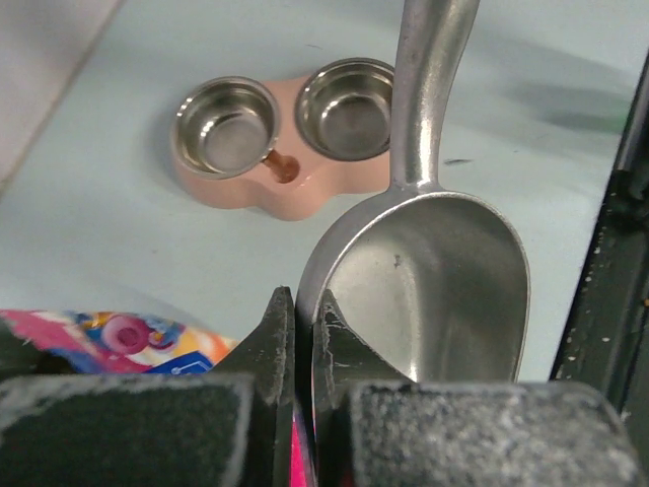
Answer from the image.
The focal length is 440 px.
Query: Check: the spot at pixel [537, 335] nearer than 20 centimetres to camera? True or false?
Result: false
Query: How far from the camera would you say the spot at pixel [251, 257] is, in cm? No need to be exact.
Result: 51 centimetres
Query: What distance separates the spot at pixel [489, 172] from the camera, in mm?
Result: 502 millimetres
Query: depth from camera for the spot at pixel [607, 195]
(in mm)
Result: 477 millimetres
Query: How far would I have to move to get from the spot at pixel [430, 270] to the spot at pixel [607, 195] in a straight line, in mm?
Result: 419 millimetres
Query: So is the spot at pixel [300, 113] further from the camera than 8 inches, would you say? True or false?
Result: true
